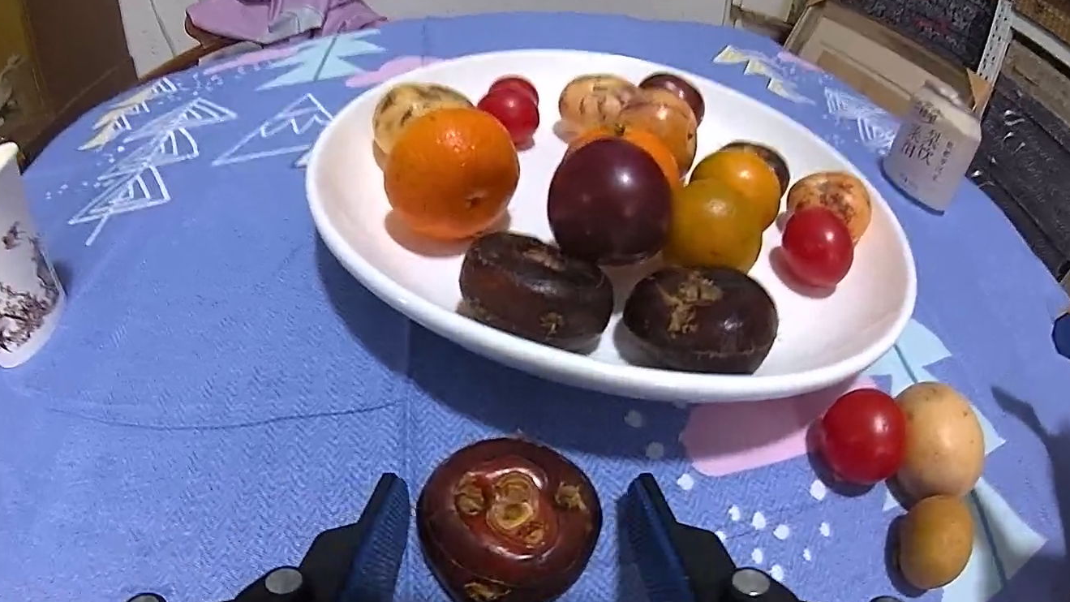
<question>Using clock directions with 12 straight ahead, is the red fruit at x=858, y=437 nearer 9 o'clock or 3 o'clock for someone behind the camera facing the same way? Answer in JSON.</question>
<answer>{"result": "3 o'clock"}</answer>
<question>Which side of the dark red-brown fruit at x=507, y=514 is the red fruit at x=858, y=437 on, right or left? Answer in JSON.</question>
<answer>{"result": "right"}</answer>
